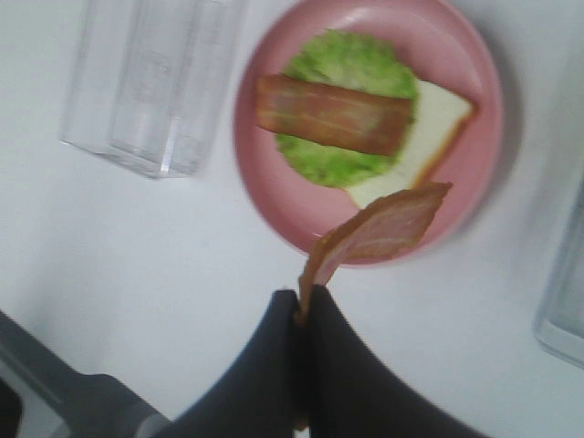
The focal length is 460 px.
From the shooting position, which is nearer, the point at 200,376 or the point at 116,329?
the point at 200,376

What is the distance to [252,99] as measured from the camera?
14.88 inches

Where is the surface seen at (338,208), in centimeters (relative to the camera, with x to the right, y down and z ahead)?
(3.6, 0.5, 35.2)

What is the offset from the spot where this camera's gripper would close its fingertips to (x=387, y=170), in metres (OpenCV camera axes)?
(0.066, -0.054, 0.197)

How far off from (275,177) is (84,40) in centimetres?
24.0

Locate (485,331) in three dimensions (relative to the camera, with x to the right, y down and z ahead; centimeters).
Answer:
(13.0, 8.7, 30.9)

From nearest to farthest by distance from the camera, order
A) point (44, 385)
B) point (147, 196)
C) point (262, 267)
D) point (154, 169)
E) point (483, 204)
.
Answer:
point (483, 204) < point (262, 267) < point (154, 169) < point (147, 196) < point (44, 385)

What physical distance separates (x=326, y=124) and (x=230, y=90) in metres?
0.123

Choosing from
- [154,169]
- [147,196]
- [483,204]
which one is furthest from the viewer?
[147,196]

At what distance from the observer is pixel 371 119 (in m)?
0.316

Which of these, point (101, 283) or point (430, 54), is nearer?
point (430, 54)

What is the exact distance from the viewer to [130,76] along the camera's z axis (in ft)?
1.542

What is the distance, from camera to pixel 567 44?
29.2 cm

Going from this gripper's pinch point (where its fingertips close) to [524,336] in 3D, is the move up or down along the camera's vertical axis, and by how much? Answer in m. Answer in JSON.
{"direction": "down", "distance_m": 0.055}

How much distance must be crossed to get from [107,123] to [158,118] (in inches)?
2.76

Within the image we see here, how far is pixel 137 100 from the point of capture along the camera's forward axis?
1.530ft

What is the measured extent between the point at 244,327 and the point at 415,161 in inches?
8.13

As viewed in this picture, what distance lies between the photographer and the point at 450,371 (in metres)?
0.318

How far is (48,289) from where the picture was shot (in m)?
0.529

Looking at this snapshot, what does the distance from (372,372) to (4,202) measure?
618mm

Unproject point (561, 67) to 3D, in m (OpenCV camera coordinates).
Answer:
(0.171, -0.086, 0.294)

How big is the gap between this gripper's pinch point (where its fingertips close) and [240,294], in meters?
0.290

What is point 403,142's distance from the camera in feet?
1.027

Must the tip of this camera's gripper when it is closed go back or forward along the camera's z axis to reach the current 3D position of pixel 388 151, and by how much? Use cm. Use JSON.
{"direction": "forward", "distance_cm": 19.1}

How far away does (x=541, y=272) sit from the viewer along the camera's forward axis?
0.973 feet

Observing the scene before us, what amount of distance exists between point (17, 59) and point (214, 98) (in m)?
0.310

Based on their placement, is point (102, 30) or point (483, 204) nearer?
point (483, 204)
